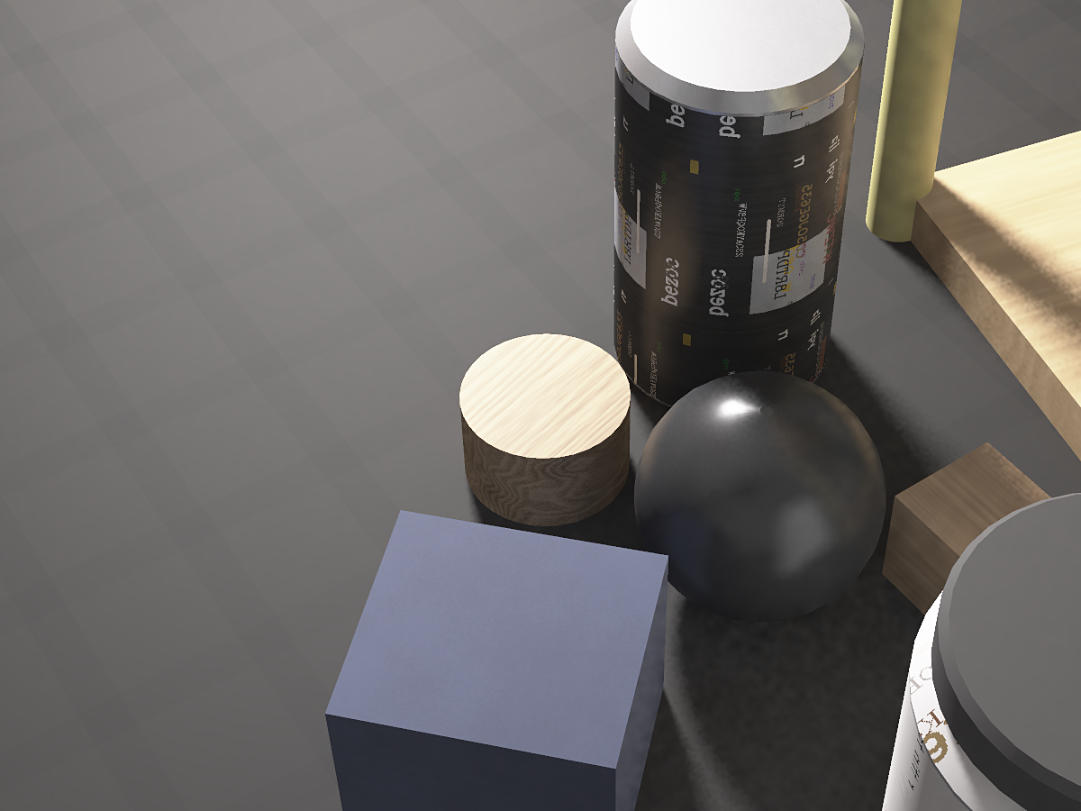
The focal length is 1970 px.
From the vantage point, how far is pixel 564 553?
0.49 meters

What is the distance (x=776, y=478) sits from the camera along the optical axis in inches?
19.42

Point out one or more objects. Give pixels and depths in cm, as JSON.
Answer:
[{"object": "cylinder", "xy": [546, 429], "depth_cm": 55.0}, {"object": "can", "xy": [730, 186], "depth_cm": 52.0}]

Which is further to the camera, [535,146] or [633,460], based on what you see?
[535,146]

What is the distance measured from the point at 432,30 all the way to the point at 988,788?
0.42m

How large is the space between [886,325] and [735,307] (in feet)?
0.27

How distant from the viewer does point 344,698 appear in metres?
0.46

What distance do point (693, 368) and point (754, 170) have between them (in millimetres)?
77

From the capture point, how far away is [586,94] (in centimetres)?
69.9

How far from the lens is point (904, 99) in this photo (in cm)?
60.1

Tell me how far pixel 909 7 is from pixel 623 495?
16.5cm

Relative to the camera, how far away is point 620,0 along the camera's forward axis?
29.00 inches

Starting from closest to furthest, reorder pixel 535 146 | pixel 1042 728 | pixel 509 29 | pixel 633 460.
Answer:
pixel 1042 728 → pixel 633 460 → pixel 535 146 → pixel 509 29

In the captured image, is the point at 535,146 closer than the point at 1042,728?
No

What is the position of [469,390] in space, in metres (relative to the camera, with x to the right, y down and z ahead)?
(-0.020, -0.004, 0.561)

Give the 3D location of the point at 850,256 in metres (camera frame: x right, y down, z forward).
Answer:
(0.100, -0.048, 0.638)

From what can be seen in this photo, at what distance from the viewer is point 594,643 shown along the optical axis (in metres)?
0.47

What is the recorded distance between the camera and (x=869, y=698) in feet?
1.71
